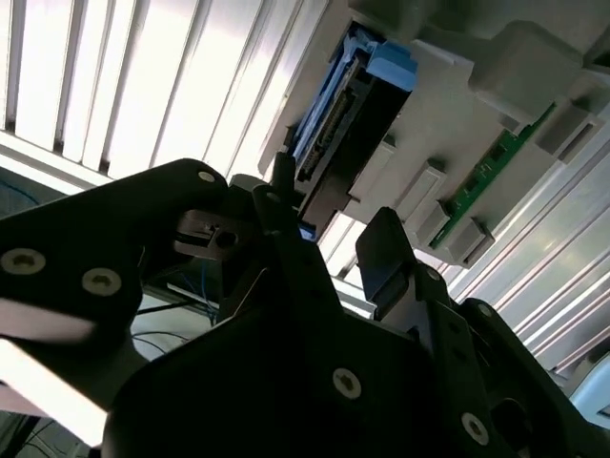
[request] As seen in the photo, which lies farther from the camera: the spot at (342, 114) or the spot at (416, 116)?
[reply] the spot at (416, 116)
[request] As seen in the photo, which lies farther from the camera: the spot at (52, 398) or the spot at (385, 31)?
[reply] the spot at (385, 31)
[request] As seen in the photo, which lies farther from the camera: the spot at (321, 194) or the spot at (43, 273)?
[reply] the spot at (321, 194)
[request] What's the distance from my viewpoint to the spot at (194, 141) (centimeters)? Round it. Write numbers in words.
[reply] thirty-one centimetres
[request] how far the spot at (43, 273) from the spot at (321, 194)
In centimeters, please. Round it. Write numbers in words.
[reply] eleven centimetres
